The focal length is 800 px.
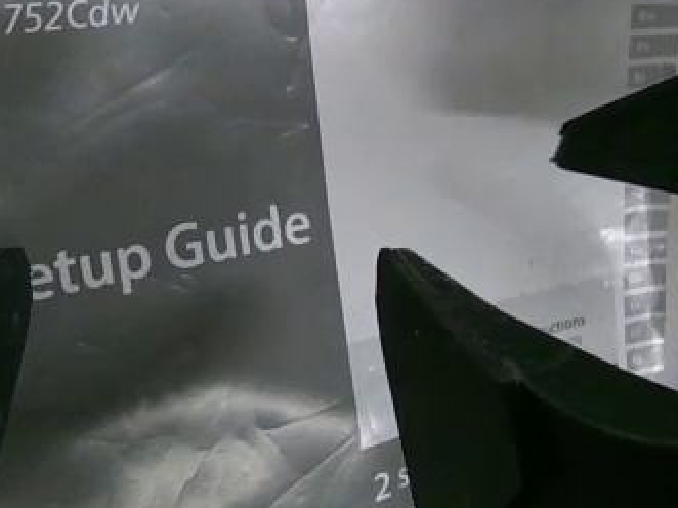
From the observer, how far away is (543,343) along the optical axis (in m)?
0.101

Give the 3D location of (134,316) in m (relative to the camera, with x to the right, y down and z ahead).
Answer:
(-0.042, 0.013, 0.160)

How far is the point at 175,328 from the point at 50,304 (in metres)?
0.027

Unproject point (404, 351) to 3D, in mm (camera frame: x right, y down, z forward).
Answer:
(10, 15, 128)

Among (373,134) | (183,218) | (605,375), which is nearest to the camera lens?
(605,375)

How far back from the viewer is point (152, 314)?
0.162 m

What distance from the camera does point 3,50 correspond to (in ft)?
0.461

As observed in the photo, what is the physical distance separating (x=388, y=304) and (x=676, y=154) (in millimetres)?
69

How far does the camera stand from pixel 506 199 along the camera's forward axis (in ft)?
0.674

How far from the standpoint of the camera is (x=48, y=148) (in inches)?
5.80

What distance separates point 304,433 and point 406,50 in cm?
9.0

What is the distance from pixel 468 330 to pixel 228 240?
7.8 centimetres

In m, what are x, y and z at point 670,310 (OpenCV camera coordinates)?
(0.108, 0.018, 0.283)

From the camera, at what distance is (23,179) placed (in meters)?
0.146

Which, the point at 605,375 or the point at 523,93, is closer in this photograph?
the point at 605,375

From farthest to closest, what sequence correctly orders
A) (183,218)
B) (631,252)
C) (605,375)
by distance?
(631,252)
(183,218)
(605,375)

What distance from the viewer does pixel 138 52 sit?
15.4cm

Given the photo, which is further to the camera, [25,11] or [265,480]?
[265,480]

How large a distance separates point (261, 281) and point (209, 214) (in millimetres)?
19

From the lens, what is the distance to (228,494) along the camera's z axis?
0.176 metres

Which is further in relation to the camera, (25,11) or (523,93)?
(523,93)

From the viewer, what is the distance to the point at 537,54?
0.202 meters
